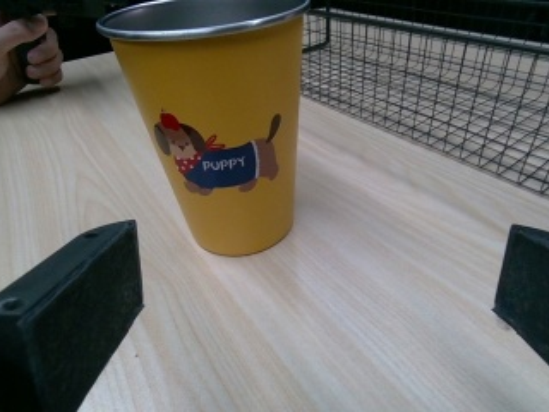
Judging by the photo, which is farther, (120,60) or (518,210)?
(518,210)

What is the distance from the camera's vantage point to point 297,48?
5.80 inches

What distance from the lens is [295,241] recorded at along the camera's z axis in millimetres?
201

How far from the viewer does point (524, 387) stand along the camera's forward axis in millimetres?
130

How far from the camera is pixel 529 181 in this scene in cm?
22.7

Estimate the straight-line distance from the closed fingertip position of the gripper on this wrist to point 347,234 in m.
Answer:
0.095

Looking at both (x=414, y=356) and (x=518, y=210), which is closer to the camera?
(x=414, y=356)

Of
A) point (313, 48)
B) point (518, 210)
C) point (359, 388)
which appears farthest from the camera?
point (313, 48)

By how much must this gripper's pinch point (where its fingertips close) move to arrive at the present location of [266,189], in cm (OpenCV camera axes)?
(-1.4, -1.4, 6.0)

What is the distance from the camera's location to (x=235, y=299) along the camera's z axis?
17.3cm

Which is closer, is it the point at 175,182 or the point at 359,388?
the point at 359,388

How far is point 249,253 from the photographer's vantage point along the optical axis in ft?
0.637

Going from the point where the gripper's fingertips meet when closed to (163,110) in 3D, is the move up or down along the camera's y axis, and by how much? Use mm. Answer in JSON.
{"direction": "up", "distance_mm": 43}

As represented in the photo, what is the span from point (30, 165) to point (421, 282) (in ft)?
0.970

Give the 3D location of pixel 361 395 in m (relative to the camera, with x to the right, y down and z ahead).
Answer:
(0.031, 0.068, 0.133)

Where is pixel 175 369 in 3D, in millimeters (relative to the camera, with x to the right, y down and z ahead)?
(-39, 65, 147)

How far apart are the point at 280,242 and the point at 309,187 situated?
0.054 metres

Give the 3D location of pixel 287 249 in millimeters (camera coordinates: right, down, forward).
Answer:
(7, 23, 196)

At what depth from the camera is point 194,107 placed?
13.8cm

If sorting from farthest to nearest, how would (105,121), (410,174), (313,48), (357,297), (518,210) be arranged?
(313,48) → (105,121) → (410,174) → (518,210) → (357,297)

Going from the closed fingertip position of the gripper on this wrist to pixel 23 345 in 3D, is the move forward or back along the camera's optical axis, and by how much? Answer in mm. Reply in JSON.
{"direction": "back", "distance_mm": 57}

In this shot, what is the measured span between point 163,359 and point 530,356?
0.468 feet

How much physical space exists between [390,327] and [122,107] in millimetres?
338

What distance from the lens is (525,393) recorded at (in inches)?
5.05

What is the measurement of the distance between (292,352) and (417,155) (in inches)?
6.84

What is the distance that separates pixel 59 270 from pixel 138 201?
18.3 centimetres

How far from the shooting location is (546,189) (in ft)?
0.709
